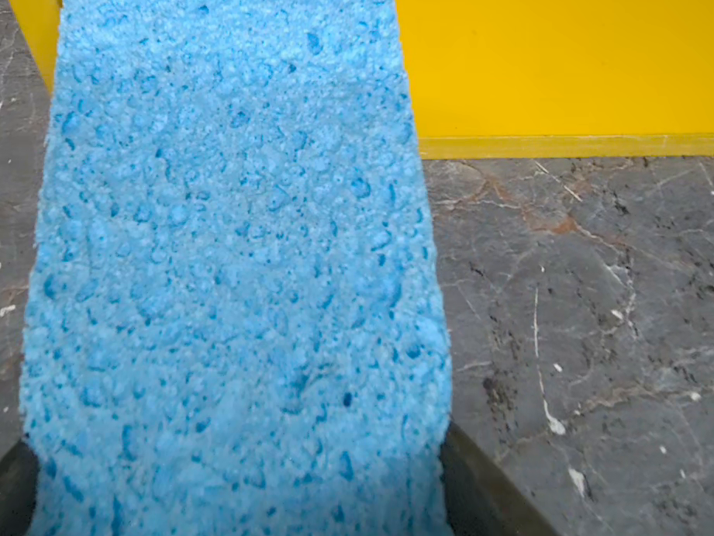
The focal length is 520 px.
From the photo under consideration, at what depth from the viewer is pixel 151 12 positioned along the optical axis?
0.308 feet

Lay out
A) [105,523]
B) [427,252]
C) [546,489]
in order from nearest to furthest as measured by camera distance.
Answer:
[105,523] → [427,252] → [546,489]

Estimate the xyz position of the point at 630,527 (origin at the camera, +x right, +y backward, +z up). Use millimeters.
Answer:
(64, -160, -58)

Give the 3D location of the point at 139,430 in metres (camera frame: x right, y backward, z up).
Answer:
(-0.033, -0.078, -0.023)

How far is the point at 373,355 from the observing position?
91 millimetres

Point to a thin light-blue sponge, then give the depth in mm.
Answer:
(230, 242), 88 mm

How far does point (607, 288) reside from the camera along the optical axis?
187 mm

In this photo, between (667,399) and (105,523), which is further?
(667,399)

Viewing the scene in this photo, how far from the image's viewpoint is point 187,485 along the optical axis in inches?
3.09

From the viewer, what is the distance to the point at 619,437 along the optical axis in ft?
0.554

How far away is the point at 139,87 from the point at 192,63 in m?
0.011

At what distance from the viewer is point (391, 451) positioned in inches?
3.49

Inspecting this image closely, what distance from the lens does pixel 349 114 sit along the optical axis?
0.330 ft

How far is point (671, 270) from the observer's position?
19.4 cm

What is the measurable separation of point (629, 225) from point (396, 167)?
12.6cm

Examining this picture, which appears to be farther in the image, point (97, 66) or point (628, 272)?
point (628, 272)

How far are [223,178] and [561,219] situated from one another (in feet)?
0.449

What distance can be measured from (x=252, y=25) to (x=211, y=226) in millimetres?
42
